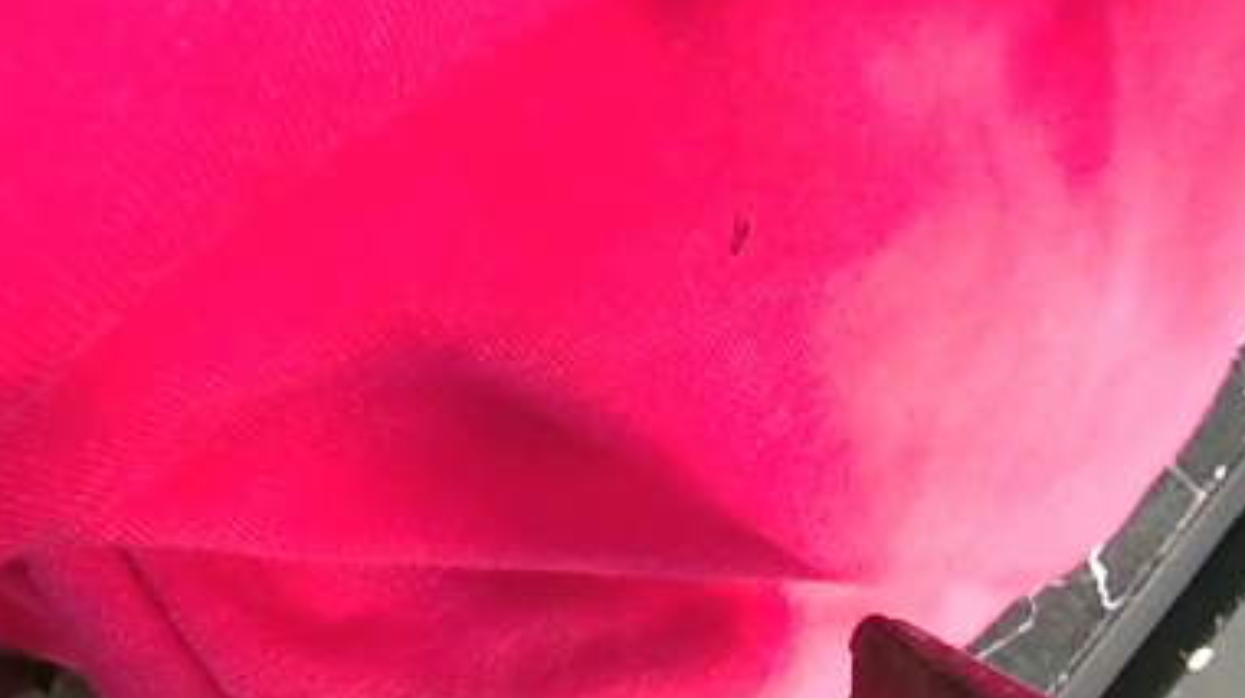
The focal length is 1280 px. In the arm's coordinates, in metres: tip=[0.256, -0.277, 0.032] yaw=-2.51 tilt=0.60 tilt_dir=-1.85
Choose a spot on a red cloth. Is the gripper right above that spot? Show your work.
Red cloth: at (476, 466)
Spot straight below the gripper: (483, 643)
Gap right in the image: about -0.011 m
Gap up in the image: about 0.035 m
Image right, in the arm's axes = (cos(yaw), sin(yaw)) = (cos(-2.51), sin(-2.51)) = (-0.807, -0.590)
Image up, in the arm's axes = (-sin(yaw), cos(yaw)) = (0.590, -0.807)
Move = gap right * image right + gap up * image up = -0.011 * (-0.807, -0.590) + 0.035 * (0.590, -0.807) = (0.030, -0.022) m
Goal = tip + move = (0.256, -0.277) + (0.030, -0.022) = (0.286, -0.299) m
Length of the move = sqrt(0.030^2 + (-0.022)^2) = 0.037 m
Lined up (within 0.02 m)? 0.037 >= 0.02, so no
